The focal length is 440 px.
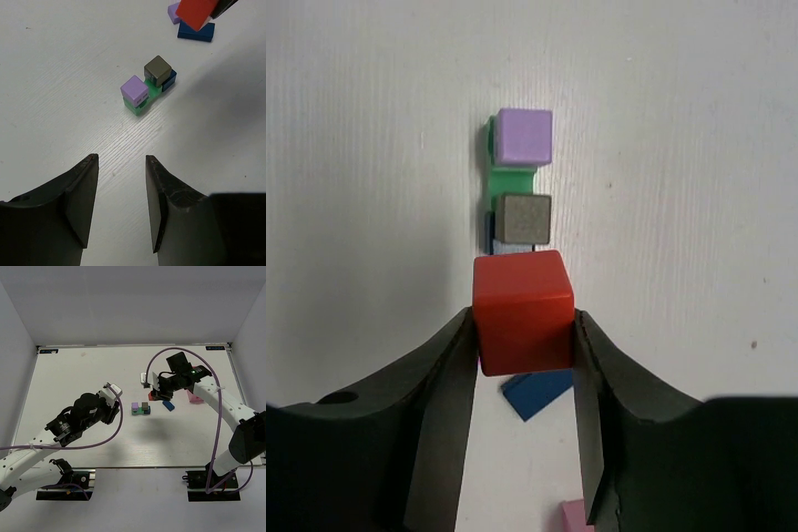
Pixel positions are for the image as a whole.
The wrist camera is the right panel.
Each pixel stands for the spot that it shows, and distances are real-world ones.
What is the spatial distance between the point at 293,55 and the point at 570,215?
0.202 m

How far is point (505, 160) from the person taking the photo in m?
0.243

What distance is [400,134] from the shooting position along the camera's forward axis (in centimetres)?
28.6

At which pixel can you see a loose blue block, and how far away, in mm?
(537, 394), 313 mm

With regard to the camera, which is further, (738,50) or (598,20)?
(738,50)

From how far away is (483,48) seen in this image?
0.289 metres

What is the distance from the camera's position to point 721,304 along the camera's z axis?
0.349 meters

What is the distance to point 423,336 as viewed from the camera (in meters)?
0.305

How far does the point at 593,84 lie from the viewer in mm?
306

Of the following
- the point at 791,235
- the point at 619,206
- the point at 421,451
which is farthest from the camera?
the point at 791,235

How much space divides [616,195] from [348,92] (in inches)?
7.54

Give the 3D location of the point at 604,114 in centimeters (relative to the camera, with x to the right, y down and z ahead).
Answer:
(5.2, -10.9, 31.1)

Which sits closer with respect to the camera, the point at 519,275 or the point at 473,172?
the point at 519,275

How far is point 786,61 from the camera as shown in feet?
1.094

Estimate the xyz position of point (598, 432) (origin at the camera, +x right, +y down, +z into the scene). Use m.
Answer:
(0.013, 0.031, 0.080)

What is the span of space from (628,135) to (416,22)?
16.1cm

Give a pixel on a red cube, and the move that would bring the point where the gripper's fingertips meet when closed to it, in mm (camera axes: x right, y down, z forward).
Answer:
[523,305], offset (-1, -7, -22)

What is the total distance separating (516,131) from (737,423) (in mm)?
227

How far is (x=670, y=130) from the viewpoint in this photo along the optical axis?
1.056ft
